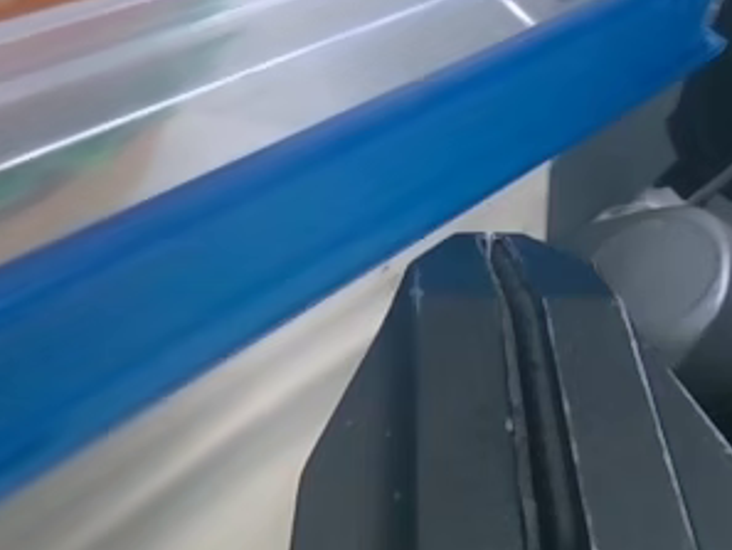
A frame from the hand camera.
For my depth test, please say which of the spot at (227, 462) and the spot at (462, 403) is the farther object.
(A) the spot at (462, 403) (B) the spot at (227, 462)
Answer: (B) the spot at (227, 462)
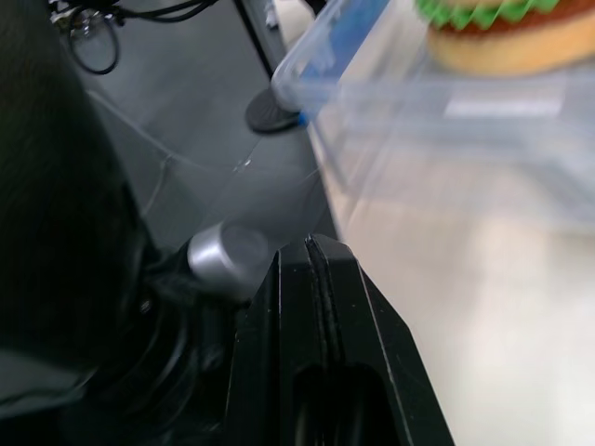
For my depth test, please say which of the spot at (492, 304) and the spot at (178, 253) is the farther object.
(A) the spot at (178, 253) (B) the spot at (492, 304)
Answer: (A) the spot at (178, 253)
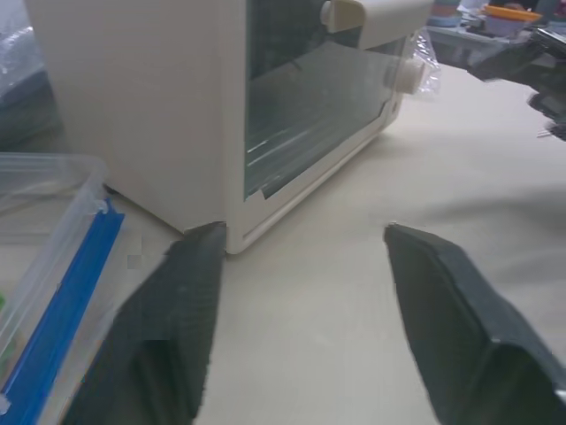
For my depth test, please say which of the spot at (64, 313) and the spot at (294, 245) is the farther object.
(A) the spot at (64, 313) (B) the spot at (294, 245)
Answer: (B) the spot at (294, 245)
